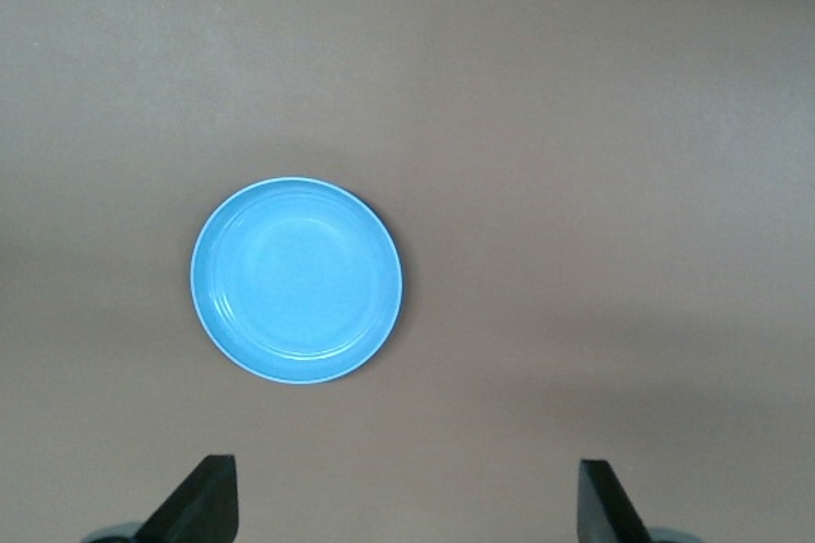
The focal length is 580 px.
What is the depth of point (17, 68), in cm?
53.4
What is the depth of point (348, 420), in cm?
59.0
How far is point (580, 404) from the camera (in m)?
0.591
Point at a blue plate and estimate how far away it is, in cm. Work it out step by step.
Pixel: (294, 264)
Opposite edges: (191, 280), (401, 280)
Apparent size = 401 - 191 = 210 px
Physical size ≈ 19.8 cm
Distance from the camera = focal length * physical size / apparent size = 580 * 19.8 / 210 = 54.7 cm
